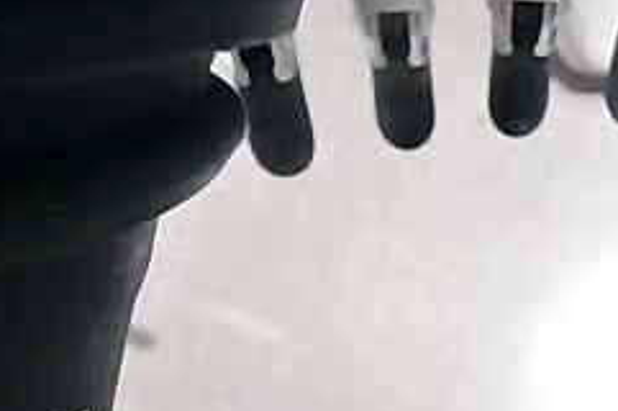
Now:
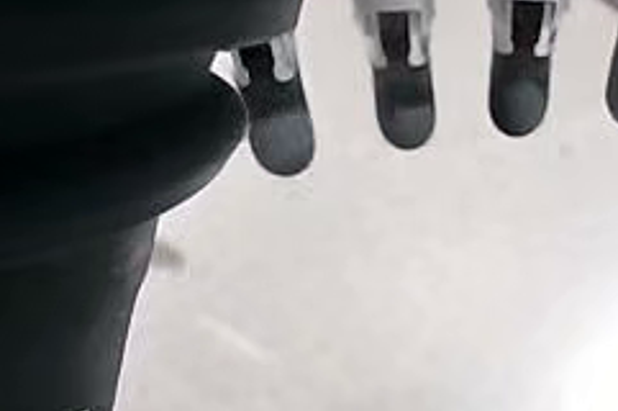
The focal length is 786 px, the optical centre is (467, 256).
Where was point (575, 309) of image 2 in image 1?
[514, 263]
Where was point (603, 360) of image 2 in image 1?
[550, 306]
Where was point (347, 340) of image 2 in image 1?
[300, 336]
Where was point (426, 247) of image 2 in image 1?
[361, 232]
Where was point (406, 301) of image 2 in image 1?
[351, 287]
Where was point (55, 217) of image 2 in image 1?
on the gripper
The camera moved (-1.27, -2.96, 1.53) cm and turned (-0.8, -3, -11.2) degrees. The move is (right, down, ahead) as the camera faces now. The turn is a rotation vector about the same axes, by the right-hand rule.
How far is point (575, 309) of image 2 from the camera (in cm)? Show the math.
Match in image 1: (514, 263)
Lens distortion: small
Corrected for the turn = (514, 263) rotated by (0.8, 3, 11.2) degrees = (554, 265)
Disparity in y = 265 - 309 = -44 px
Pixels from centre = 265 - 256 = 9 px
Depth = (focal length × move down - pixels from centre × move ahead) / disparity = (786 × (-2.96) - 9 × 1.53) / (-44) = (-2326.56 - 13.77) / (-44) = -2340.33 / (-44) = 53.2 cm
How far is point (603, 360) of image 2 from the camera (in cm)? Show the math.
Match in image 1: (550, 306)
Lens distortion: small
Corrected for the turn = (550, 306) rotated by (0.8, 3, 11.2) degrees = (581, 315)
Disparity in y = 315 - 360 = -45 px
Pixels from centre = 315 - 256 = 59 px
Depth = (focal length × move down - pixels from centre × move ahead) / disparity = (786 × (-2.96) - 59 × 1.53) / (-45) = (-2326.56 - 90.27) / (-45) = -2416.83 / (-45) = 53.7 cm
